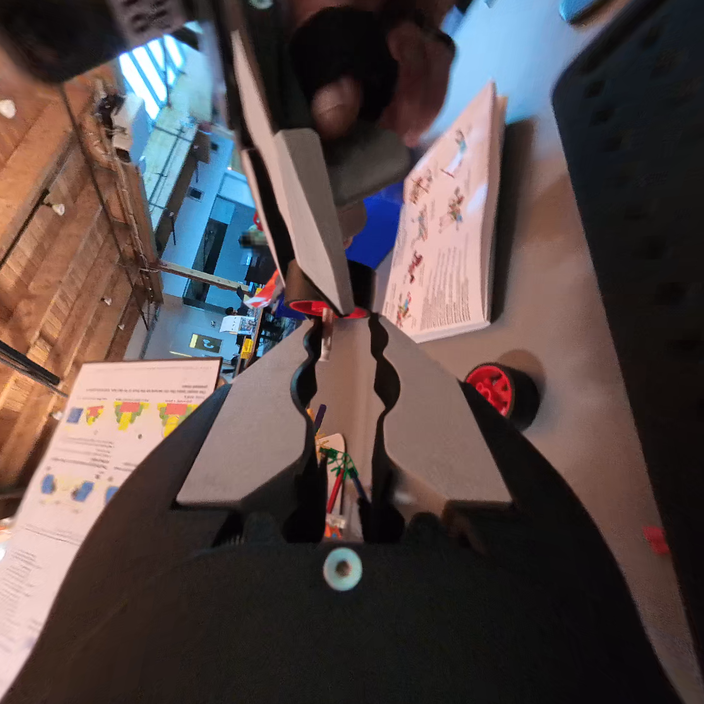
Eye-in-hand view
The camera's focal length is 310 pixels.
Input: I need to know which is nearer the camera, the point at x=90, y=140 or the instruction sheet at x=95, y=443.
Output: the instruction sheet at x=95, y=443
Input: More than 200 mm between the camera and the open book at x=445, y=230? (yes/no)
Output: yes
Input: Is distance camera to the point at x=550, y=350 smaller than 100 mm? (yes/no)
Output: no
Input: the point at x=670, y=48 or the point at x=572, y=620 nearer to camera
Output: the point at x=572, y=620
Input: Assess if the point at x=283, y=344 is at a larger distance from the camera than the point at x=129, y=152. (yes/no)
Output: no
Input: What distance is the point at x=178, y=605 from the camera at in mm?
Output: 45 mm
